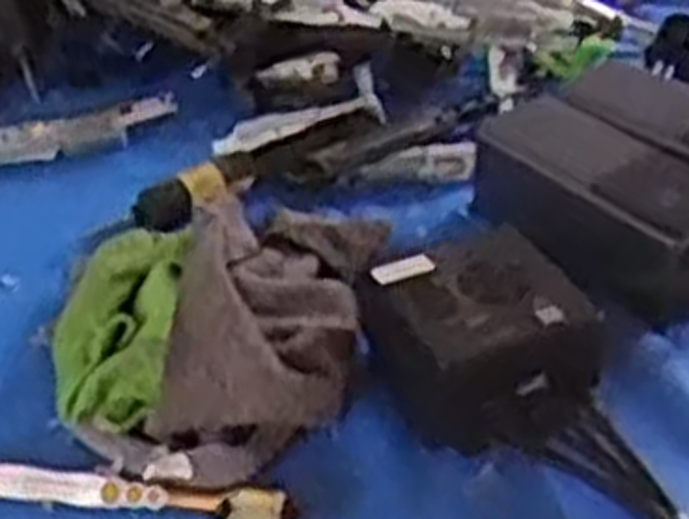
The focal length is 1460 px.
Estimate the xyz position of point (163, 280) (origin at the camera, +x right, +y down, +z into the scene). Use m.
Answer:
(-0.077, 0.009, 0.623)

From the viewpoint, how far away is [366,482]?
0.565 metres

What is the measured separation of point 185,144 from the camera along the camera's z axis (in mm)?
773

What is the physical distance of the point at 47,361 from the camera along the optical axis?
0.626 meters

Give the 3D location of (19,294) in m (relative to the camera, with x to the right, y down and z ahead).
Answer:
(-0.149, 0.016, 0.668)

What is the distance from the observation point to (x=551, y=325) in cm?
56.9

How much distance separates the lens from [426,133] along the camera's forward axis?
28.93 inches

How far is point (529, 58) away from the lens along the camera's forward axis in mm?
801

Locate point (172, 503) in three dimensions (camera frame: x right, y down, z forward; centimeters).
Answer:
(-6.5, 9.1, 55.4)

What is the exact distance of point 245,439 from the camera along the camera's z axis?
565 millimetres

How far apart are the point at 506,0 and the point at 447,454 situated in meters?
0.321

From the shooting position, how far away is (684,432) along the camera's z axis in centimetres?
57.1

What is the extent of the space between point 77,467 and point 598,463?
0.199 m

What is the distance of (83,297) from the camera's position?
0.636 m
